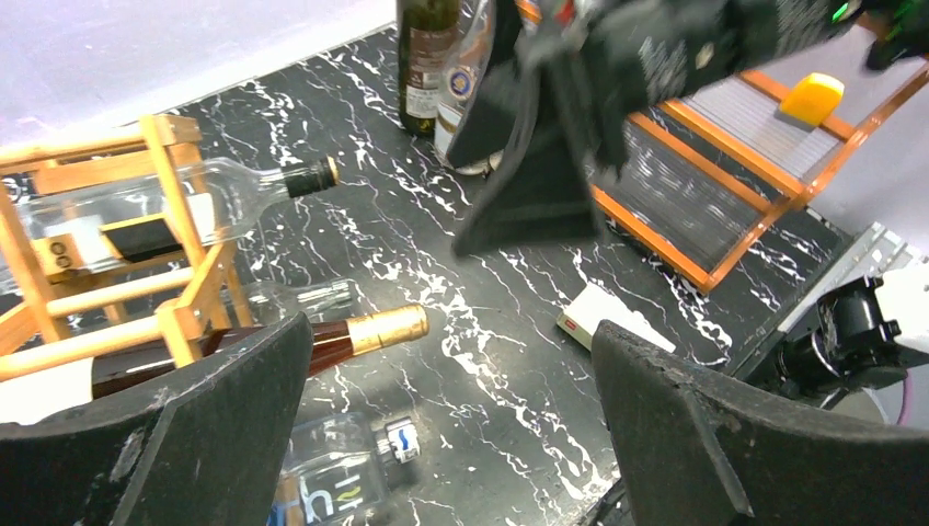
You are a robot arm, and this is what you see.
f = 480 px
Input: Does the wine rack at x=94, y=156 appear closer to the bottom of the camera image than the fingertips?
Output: No
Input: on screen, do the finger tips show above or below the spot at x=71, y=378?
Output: Above
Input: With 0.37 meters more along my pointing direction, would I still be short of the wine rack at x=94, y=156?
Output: No
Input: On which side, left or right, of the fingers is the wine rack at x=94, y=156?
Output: Left
